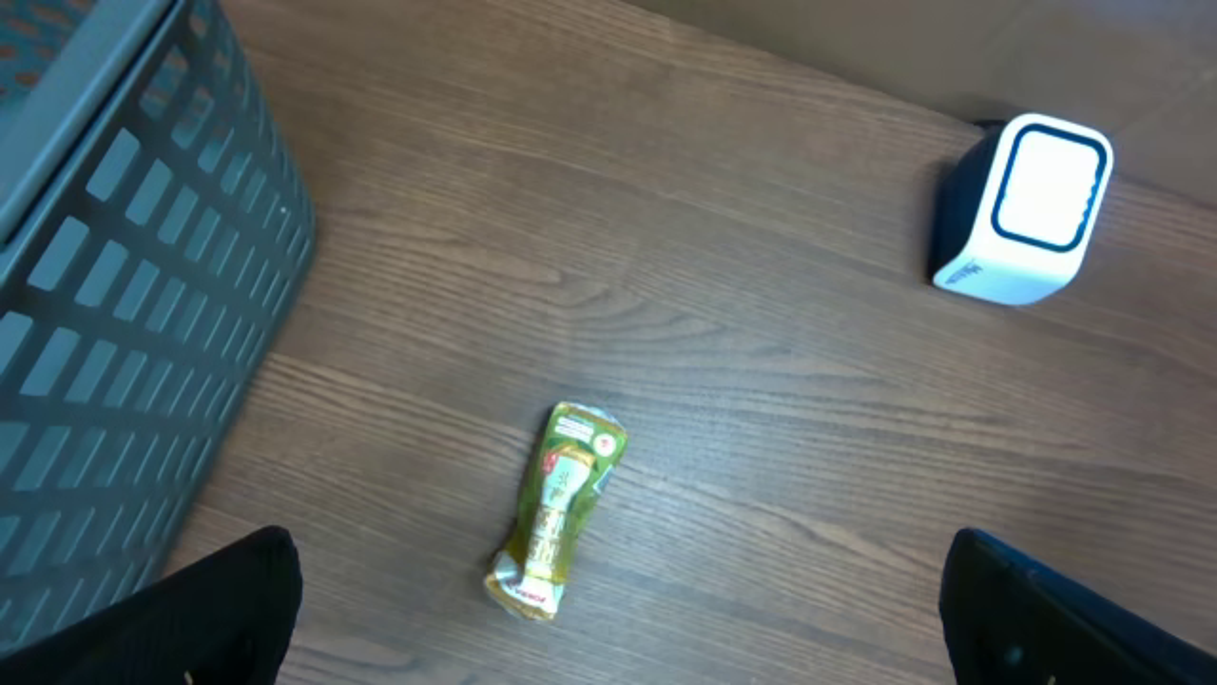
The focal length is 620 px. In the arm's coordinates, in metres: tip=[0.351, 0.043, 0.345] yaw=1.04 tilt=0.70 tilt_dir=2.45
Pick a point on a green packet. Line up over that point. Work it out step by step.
Green packet: at (580, 450)
Going straight down, the gripper lands at: (542, 510)
Gap right in the image ≈ 0.024 m
Gap up in the image ≈ 0.038 m
Image right, in the arm's axes = (cos(yaw), sin(yaw)) = (cos(1.04), sin(1.04)) = (0.506, 0.862)
Image up, in the arm's axes = (-sin(yaw), cos(yaw)) = (-0.862, 0.506)
Move = gap right × image right + gap up × image up = 0.024 × (0.506, 0.862) + 0.038 × (-0.862, 0.506) = (-0.021, 0.040) m
Goal = tip + move = (0.351, 0.043) + (-0.021, 0.040) = (0.330, 0.083) m
Length of the move = √((-0.021)² + 0.040²) = 0.045 m
Lined up before moving (within 0.02 m)? 0.045 ≥ 0.02, so no
